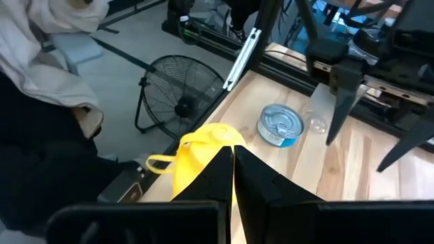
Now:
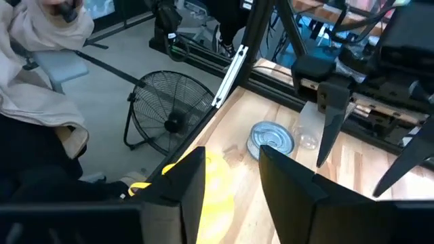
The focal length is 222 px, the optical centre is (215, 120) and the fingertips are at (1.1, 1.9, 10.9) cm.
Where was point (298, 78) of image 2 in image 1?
[311, 60]
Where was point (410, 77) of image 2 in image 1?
[422, 60]
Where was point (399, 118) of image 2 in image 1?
[408, 99]
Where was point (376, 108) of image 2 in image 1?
[386, 90]
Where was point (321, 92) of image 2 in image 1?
[333, 74]
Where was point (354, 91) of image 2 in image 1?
[365, 74]
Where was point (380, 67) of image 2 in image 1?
[393, 50]
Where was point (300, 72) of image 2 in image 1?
[314, 55]
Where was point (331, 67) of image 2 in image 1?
[344, 50]
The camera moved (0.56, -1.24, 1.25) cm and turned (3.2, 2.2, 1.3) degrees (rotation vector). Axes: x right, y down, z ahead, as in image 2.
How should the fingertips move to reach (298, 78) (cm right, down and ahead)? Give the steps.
Match in image 1: (311, 60)
Lens distortion: small
Without the rotation = (311, 60) rotated by (-3.2, -2.2, -1.3) degrees = (299, 72)
Parallax in y = 72 - 78 = -6 px, too small to triangulate
Depth ≈ 24.0 cm
Right of the camera = (x - centre x) · depth / focal length = (298 - 215) · 24.0 / 222 = 9.0 cm
Down from the camera = (y - centre y) · depth / focal length = (78 - 120) · 24.0 / 222 = -4.5 cm
From the fingertips = (right, down, depth) - fingertips = (9.0, -4.5, 24.0) - (1.1, 1.9, 10.9) = (7.9, -6.4, 13.1) cm
Is that point where the fingertips would close? no
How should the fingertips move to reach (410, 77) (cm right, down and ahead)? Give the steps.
Match in image 1: (422, 60)
Lens distortion: small
Without the rotation = (422, 60) rotated by (-3.2, -2.2, -1.3) degrees = (403, 71)
Parallax in x = 403 - 410 = -7 px, too small to triangulate
Depth ≈ 18.4 cm
Right of the camera ≈ 16.4 cm
Down from the camera ≈ -3.6 cm
From the fingertips = (right, down, depth) - fingertips = (16.4, -3.6, 18.4) - (1.1, 1.9, 10.9) = (15.3, -5.5, 7.5) cm
Is that point where the fingertips would close? no
